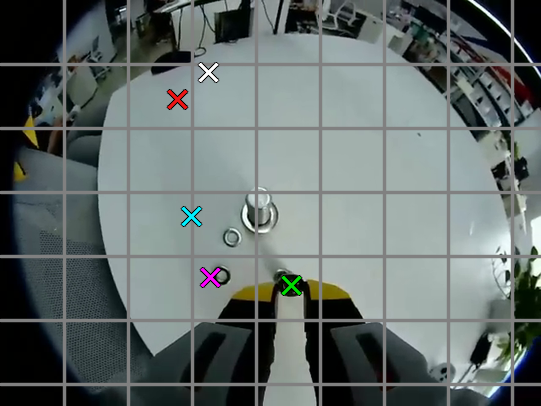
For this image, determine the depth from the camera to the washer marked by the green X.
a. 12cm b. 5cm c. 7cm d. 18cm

a. 12cm

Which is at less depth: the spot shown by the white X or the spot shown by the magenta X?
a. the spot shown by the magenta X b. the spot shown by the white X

a. the spot shown by the magenta X

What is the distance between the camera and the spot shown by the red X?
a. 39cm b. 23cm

b. 23cm

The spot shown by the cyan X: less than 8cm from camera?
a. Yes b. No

b. No

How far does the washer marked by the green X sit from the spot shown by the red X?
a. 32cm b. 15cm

a. 32cm

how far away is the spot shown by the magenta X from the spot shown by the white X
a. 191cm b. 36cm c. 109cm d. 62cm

b. 36cm

